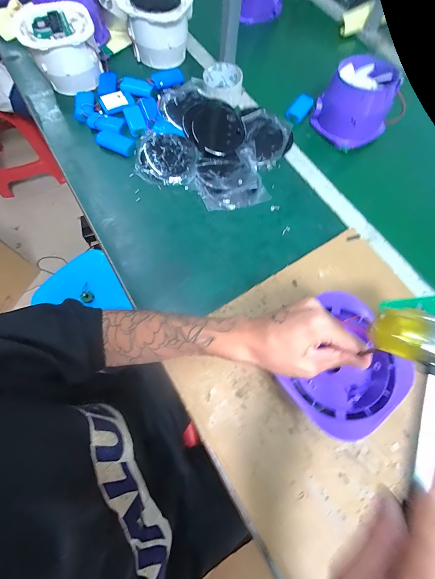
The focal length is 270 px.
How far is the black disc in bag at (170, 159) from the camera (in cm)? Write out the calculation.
Edge pixels: (136, 158), (198, 158)
Physical size ≈ 11.8 cm
Size in the image = 198 - 136 = 62 px
Depth = focal length · physical size / size in the image = 270 · 11.8 / 62 = 51.4 cm
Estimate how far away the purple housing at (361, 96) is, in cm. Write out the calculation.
Edge pixels: (385, 59), (332, 144)
Physical size ≈ 20.3 cm
Size in the image = √((385 - 332)² + (144 - 59)²) = 100 px
Depth = focal length · physical size / size in the image = 270 · 20.3 / 100 = 54.8 cm
